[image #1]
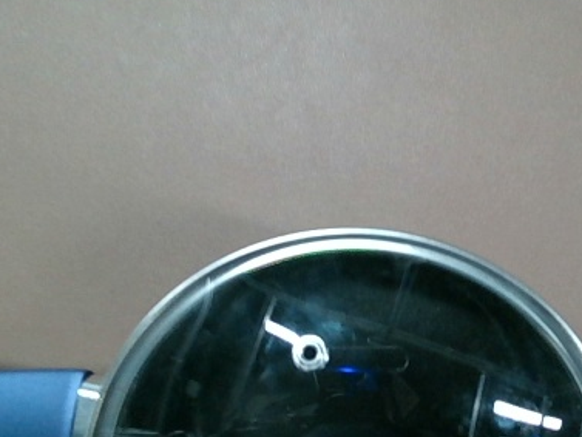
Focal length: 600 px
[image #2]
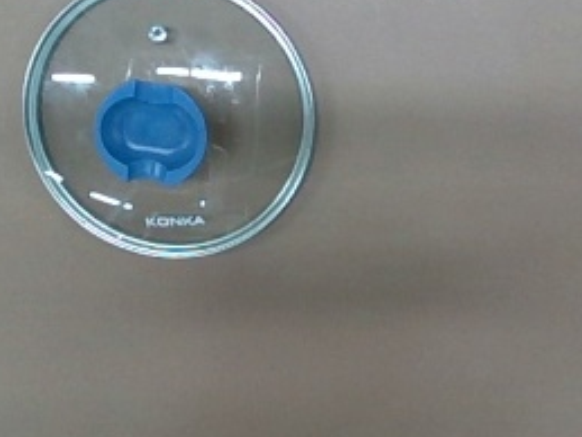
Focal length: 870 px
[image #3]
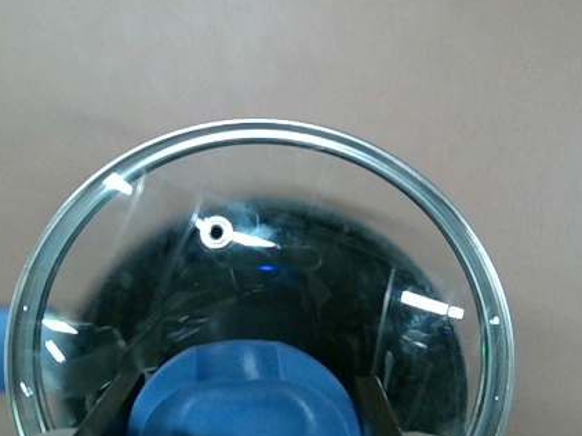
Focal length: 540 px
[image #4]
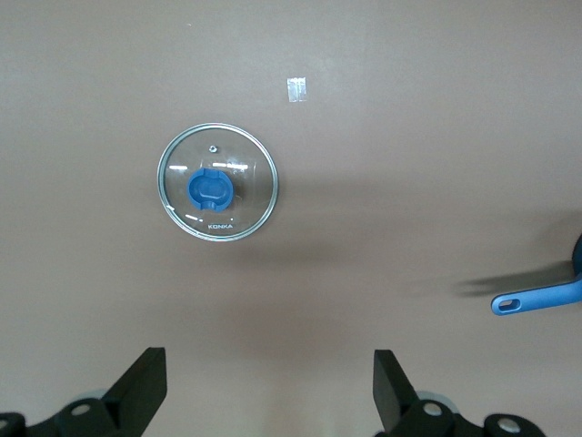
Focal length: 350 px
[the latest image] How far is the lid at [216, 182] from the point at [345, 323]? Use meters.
Around 0.304 metres.
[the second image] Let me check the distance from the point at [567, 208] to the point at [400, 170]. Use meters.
Around 0.105 metres.
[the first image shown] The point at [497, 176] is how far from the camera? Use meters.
Around 0.257 metres.
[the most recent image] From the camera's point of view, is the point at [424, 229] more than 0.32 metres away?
Yes.
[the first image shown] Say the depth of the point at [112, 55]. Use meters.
Around 0.277 metres.
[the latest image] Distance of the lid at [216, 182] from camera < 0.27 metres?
No.
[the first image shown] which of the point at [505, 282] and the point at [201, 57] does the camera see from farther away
The point at [201, 57].
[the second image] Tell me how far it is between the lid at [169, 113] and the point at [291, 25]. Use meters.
Around 0.091 metres.
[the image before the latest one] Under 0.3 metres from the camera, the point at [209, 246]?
Yes.
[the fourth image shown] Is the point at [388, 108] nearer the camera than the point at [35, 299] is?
Yes.
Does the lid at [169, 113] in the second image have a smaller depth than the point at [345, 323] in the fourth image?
Yes.
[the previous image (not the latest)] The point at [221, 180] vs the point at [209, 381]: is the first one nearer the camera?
No.
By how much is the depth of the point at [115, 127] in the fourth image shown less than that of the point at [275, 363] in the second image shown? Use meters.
0.080 metres.
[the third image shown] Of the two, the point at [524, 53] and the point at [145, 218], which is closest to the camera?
The point at [145, 218].
